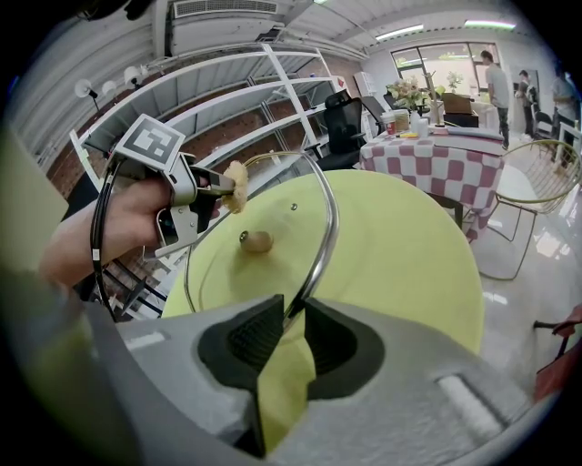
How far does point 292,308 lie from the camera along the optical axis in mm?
99

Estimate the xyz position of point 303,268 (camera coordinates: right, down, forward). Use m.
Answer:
(0.012, 0.054, 0.173)

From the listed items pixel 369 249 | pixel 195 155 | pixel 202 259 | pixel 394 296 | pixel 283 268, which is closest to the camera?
pixel 394 296

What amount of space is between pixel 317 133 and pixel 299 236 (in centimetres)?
280.4

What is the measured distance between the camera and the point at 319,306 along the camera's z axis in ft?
0.27

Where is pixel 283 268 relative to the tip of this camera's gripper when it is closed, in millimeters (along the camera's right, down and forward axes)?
(-8, 7, 81)

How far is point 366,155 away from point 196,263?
83.8 cm

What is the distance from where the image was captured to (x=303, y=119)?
137.2cm

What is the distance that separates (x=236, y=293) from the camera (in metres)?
0.19

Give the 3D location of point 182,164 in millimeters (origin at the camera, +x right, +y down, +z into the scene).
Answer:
(-129, -72, 124)

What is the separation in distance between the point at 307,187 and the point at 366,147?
50.5 cm

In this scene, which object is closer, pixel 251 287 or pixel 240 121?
pixel 251 287

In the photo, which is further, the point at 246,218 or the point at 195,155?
the point at 195,155

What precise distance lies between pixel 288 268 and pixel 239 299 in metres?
0.09

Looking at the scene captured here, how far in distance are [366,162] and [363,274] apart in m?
0.70

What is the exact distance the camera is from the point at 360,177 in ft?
0.89

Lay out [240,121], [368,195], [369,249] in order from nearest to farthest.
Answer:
[369,249] → [368,195] → [240,121]

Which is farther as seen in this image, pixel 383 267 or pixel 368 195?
pixel 368 195

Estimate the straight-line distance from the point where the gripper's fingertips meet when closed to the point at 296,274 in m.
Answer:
0.07

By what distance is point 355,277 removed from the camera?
132mm

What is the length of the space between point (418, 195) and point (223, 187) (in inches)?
11.92

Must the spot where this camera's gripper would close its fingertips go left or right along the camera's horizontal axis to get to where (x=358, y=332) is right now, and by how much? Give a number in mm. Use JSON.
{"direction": "right", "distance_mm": 41}

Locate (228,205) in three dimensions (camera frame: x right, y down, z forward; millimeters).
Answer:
(-116, -37, 227)

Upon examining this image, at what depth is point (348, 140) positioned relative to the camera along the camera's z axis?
1.36 meters

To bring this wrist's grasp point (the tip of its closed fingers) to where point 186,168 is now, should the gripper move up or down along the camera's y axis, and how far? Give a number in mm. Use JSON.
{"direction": "up", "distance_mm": 120}

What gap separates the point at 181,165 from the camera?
0.12 meters

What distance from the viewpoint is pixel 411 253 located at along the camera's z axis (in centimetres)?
11.7
